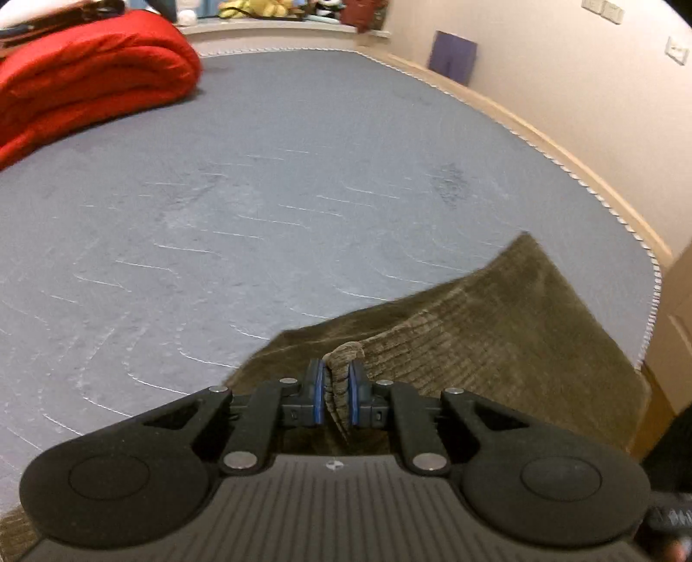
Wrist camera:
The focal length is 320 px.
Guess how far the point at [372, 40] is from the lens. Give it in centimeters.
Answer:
Its depth is about 123.1 cm.
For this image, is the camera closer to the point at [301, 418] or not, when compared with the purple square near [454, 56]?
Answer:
Yes
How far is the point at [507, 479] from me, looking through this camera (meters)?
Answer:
Roughly 0.050 m from the viewpoint.
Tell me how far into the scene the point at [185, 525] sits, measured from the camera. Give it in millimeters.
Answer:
40 mm from the camera.
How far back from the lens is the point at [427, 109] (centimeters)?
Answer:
About 76.3 cm.
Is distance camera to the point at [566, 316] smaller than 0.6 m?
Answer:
Yes
